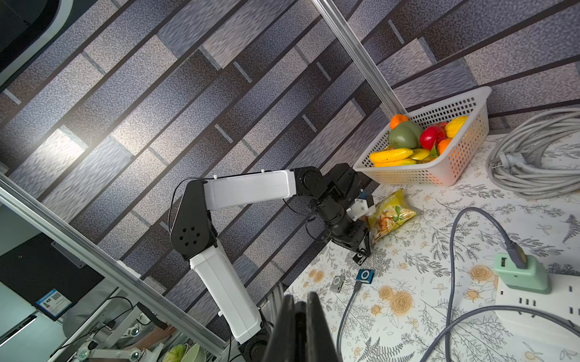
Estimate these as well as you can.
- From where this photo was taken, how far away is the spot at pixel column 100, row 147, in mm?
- about 643 millimetres
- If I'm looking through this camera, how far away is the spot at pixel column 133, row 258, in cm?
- about 69.1 centimetres
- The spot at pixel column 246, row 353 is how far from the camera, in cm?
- about 43.2 centimetres
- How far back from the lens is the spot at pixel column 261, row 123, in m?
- about 0.725 metres
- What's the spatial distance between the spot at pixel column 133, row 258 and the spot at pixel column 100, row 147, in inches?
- about 12.8 inches
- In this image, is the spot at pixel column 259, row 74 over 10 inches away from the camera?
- yep
